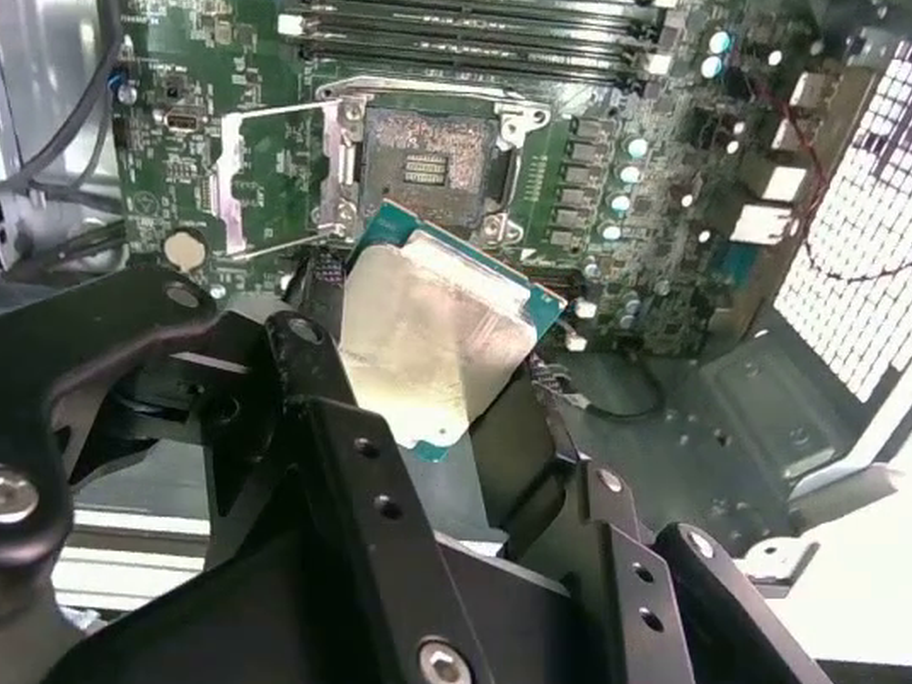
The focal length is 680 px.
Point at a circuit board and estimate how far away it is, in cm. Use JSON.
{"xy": [571, 120], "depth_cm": 29.8}
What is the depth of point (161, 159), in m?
0.312
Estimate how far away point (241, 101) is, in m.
0.297
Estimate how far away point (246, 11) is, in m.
0.276
